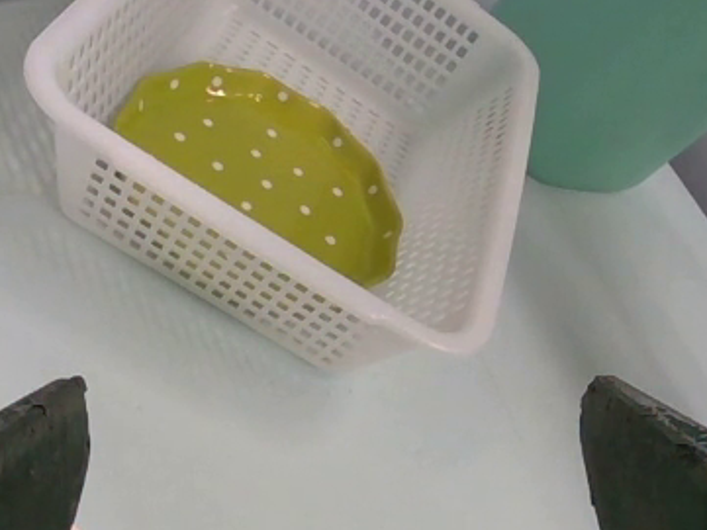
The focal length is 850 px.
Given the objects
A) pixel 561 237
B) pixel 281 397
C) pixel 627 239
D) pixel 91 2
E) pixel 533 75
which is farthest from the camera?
pixel 627 239

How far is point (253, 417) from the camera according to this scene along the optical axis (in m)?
0.459

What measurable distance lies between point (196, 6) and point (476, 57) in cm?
21.6

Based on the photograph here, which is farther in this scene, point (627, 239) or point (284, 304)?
point (627, 239)

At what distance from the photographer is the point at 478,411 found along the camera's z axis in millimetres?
553

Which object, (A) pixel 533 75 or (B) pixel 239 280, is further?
(A) pixel 533 75

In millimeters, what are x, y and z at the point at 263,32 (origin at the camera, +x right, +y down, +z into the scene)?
(-71, -183, 667)

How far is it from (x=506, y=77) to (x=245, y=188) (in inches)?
9.18

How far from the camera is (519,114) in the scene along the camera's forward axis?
0.594 metres

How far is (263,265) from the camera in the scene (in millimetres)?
417

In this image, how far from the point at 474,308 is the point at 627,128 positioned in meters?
0.343

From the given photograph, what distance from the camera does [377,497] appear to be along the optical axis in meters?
0.471

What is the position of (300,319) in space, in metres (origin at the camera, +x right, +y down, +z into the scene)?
(-0.028, 0.030, 0.449)

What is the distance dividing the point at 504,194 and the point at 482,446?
16.1 cm

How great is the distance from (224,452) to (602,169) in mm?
465

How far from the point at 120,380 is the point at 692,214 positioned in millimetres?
670

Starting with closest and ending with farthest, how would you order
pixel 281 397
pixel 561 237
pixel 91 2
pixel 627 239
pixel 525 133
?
1. pixel 91 2
2. pixel 281 397
3. pixel 525 133
4. pixel 561 237
5. pixel 627 239

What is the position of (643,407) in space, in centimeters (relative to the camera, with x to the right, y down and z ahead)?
(4.3, 2.1, 12.4)

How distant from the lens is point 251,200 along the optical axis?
53.4 cm

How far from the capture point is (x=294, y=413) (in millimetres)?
475

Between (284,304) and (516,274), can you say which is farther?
(516,274)

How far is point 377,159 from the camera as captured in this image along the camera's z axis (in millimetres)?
647

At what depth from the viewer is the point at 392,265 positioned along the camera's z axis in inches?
21.83
